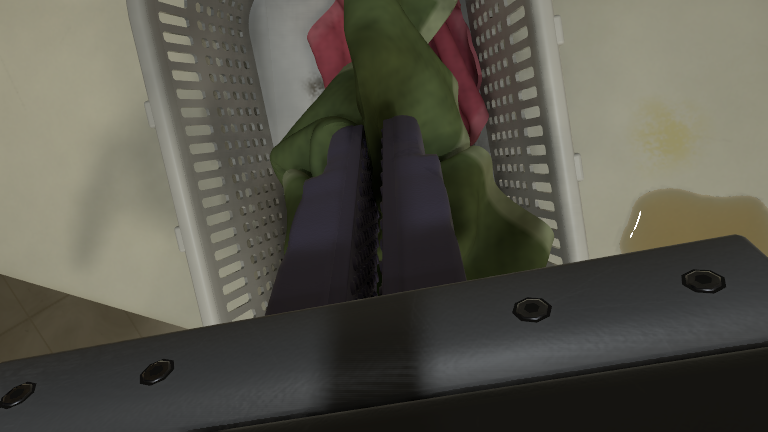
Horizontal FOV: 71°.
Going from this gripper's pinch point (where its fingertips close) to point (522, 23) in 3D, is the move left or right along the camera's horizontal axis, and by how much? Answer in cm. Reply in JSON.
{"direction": "right", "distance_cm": 6.0}

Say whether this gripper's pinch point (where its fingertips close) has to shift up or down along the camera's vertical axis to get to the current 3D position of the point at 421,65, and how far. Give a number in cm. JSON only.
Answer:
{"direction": "up", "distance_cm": 3.2}

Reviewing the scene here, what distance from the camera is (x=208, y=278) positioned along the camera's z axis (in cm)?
24.4

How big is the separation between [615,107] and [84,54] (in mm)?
320

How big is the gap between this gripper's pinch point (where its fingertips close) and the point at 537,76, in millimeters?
85

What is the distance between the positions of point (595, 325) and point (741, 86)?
1.025 ft

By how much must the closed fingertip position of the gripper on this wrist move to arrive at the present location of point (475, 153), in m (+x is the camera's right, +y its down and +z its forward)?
(0.034, -0.001, 0.009)

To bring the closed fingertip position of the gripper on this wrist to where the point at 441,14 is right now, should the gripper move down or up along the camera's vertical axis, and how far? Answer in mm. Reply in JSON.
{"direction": "up", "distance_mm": 66}

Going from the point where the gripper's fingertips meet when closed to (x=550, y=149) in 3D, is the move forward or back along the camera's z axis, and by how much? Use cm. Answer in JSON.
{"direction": "forward", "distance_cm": 4.2}

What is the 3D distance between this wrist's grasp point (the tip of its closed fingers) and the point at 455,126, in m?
0.039

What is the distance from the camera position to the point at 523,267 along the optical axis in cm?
18.8

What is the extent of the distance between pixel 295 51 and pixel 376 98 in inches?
6.33

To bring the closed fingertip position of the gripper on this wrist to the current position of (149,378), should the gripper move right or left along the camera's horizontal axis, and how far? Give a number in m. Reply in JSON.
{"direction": "left", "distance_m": 0.030}

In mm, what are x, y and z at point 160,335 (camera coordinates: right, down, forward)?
(-33, 18, 81)

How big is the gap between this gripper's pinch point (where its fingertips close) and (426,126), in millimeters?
26

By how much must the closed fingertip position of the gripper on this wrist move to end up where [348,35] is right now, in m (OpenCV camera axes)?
(-0.011, -0.040, -0.001)

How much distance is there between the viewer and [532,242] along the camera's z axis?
0.622 feet

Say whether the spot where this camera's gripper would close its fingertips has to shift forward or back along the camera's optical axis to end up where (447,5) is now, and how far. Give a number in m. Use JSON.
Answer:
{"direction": "forward", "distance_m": 0.045}

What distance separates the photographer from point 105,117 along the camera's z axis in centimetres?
33.8

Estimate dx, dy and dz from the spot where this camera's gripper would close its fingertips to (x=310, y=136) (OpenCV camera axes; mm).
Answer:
(-28, -11, 32)
